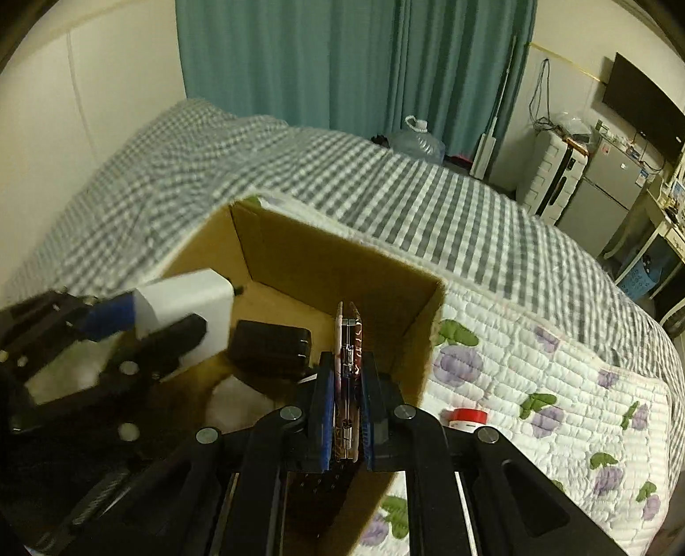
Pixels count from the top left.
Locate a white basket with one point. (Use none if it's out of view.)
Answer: none
Can you see an open cardboard box? Return a boolean.
Answer: true
What's the depth of the white floral quilt at <545, 366> in this frame? (Use none if it's out of view.)
Answer: The depth is 21.4cm.
Point to the small red-capped container, then give the depth in cm. (Use none if it's out of view.)
Answer: <466, 419>, 19.4cm
